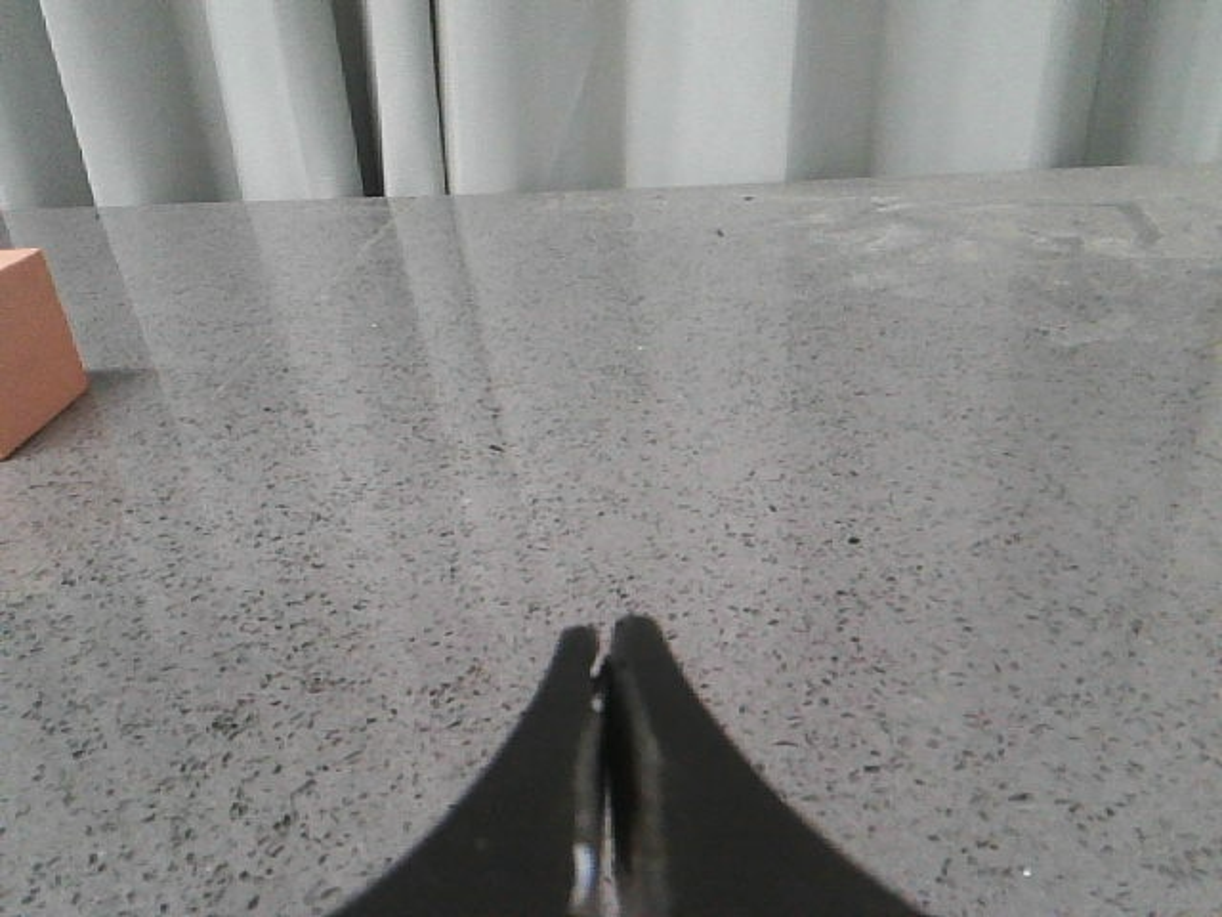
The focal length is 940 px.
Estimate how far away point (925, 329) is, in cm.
39.4
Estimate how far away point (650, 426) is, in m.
0.333
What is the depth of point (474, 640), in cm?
23.7
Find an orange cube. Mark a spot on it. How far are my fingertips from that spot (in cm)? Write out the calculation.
Where the fingertips would meet: pixel (628, 694), depth ≈ 11.7 cm
Orange cube: pixel (44, 381), depth ≈ 36.0 cm
Forward = object depth − fingertip depth = 36.0 − 11.7 = 24.3 cm
Right of the fingertips ≈ -21.6 cm
Down from the fingertips ≈ -5.3 cm
Distance = √(forward² + right² + down²) = √(24.3² + (-21.6)² + (-5.3)²) = 32.9 cm
